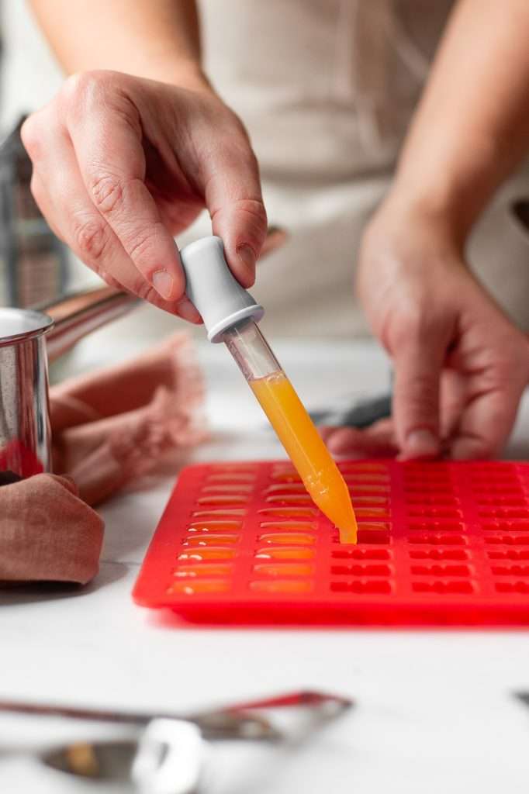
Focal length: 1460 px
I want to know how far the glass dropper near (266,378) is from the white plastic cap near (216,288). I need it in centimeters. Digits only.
3.6
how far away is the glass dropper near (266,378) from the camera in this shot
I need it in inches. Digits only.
18.6
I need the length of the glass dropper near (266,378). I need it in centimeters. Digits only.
10.9
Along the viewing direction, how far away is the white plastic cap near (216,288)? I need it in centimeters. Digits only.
45.7
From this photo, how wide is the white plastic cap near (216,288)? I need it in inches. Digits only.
0.6
